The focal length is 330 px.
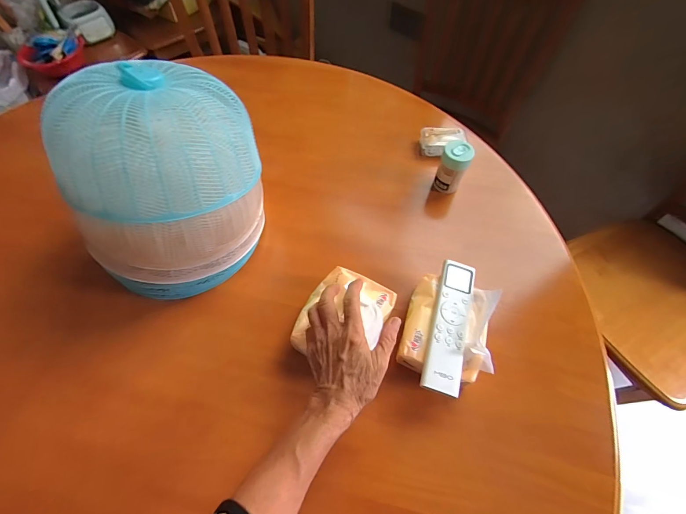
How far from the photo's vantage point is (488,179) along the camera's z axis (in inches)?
23.79

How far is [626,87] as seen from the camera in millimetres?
1112

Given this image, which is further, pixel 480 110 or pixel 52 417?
pixel 480 110

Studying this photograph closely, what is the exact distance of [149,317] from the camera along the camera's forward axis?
1.576 feet

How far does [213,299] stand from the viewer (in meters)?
0.495

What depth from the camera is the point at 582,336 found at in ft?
1.538

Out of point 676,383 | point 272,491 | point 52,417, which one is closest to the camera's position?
point 272,491

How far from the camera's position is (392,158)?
65.5 cm

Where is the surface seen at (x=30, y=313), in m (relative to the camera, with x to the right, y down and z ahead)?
(-0.456, 0.082, 0.483)

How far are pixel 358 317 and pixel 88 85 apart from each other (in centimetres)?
38.2

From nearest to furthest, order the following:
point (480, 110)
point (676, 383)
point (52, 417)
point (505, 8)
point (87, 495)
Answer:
point (87, 495) < point (52, 417) < point (676, 383) < point (505, 8) < point (480, 110)

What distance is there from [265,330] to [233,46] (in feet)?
3.206

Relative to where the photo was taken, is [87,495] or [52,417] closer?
[87,495]

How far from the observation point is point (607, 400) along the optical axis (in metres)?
0.428

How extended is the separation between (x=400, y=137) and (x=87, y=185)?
1.764 ft

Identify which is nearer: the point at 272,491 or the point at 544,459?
the point at 272,491

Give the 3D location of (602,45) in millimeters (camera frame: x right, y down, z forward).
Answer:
(950, -776, 1212)

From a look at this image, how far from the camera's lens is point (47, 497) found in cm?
37.2

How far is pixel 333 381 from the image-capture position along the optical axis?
341mm

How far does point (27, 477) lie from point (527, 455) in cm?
58.6

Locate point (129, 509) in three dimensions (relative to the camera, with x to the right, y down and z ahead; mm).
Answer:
(-239, 282, 370)

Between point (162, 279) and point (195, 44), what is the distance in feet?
3.183

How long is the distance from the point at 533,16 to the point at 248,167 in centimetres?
89.7
